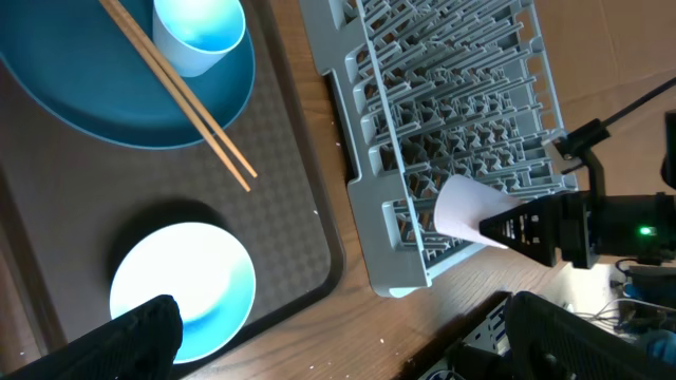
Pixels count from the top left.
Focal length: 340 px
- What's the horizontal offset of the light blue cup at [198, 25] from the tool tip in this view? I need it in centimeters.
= left: 14.4
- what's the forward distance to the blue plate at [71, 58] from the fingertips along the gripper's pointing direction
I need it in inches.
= 10.1
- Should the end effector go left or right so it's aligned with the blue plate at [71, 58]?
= left
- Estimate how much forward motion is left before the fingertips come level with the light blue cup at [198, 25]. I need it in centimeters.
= 31.1
